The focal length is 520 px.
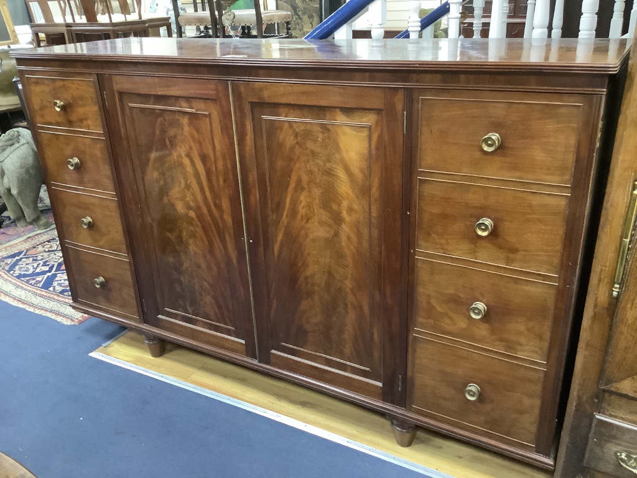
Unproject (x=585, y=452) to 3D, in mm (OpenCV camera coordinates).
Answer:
(564, 452, 1091)

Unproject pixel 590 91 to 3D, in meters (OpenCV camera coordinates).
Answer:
(0.49, -0.26, 0.93)

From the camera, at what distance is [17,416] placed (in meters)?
1.62

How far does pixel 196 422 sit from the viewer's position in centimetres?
158

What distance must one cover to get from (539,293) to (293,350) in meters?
0.73

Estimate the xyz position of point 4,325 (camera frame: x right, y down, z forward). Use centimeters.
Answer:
(-127, 35, 208)

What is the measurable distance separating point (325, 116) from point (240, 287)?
1.96 feet

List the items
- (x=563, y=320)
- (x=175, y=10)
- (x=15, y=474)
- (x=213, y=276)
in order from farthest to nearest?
(x=175, y=10), (x=213, y=276), (x=563, y=320), (x=15, y=474)

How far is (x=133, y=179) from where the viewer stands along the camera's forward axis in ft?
5.26

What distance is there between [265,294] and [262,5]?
176 inches

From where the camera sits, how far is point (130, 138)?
155 centimetres

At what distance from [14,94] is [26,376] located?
9.10ft

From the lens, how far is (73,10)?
13.9 ft

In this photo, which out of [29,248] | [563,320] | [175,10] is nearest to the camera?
[563,320]

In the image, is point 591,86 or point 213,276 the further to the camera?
point 213,276

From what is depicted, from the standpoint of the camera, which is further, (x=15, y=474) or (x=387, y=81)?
(x=387, y=81)

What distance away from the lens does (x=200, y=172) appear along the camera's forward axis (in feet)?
4.83

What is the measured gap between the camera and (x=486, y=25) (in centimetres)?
399

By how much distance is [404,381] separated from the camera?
137cm

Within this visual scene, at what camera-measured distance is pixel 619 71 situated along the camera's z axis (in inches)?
39.6

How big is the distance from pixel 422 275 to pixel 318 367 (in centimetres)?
47

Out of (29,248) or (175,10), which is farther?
(175,10)

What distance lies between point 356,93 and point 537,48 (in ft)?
1.44
